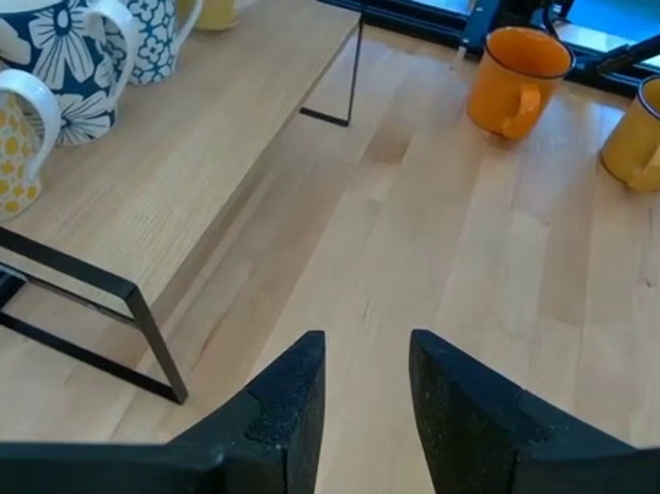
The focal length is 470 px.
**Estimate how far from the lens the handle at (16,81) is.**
9.9 inches

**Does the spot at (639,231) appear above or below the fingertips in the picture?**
above

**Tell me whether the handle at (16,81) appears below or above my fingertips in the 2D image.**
above

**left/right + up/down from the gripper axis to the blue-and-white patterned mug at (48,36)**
left 7.0 inches and up 3.6 inches

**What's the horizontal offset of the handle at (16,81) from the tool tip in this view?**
left 6.9 inches

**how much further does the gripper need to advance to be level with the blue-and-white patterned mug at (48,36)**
8.6 inches

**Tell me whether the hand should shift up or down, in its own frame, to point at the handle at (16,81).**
up

